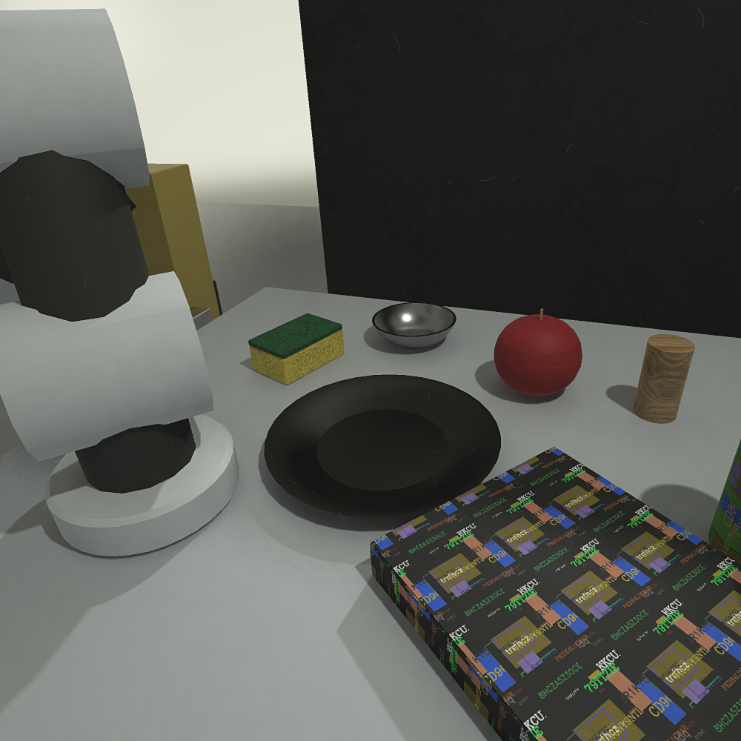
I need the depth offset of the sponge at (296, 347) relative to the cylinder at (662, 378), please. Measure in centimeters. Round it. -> 11 centimeters
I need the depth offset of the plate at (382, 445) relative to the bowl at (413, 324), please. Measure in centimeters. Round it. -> -20 centimeters
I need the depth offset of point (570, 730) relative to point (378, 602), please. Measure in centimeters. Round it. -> -10 centimeters
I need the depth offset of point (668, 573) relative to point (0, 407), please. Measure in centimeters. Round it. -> -206 centimeters
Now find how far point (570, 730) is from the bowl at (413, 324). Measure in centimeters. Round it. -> 48 centimeters
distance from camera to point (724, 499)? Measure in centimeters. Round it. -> 34 centimeters
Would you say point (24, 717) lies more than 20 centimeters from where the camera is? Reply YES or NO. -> YES
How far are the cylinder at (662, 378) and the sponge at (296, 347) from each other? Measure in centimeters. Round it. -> 34 centimeters
